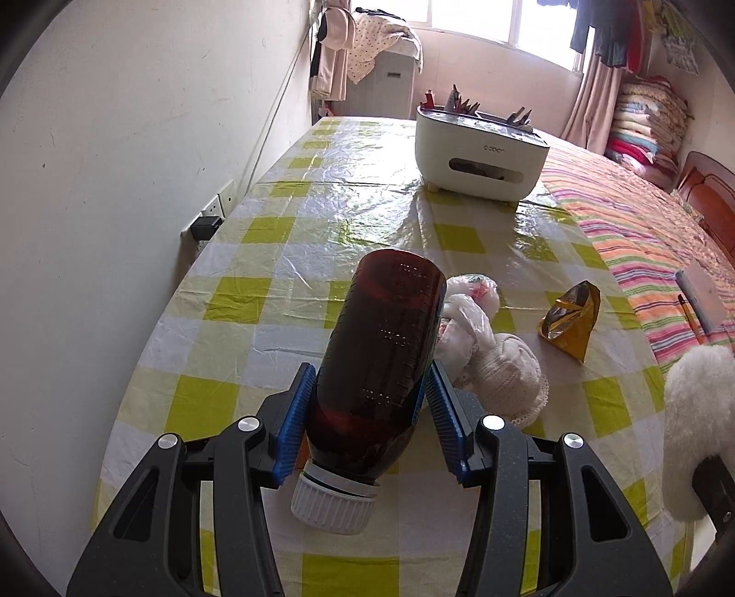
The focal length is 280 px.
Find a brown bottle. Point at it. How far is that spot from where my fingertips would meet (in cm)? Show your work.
Where the fingertips would meet: at (368, 375), depth ≈ 13.1 cm
Brown bottle: at (366, 401), depth ≈ 8.8 cm
Ahead = object depth - fingertip depth = 8.8 - 13.1 = -4.3 cm
Right of the fingertips ≈ -0.1 cm
Down from the fingertips ≈ -0.2 cm
Distance = √(ahead² + right² + down²) = √((-4.3)² + (-0.1)² + (-0.2)²) = 4.3 cm
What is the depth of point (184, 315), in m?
0.22
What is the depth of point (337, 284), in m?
0.26
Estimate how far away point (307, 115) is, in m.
1.20
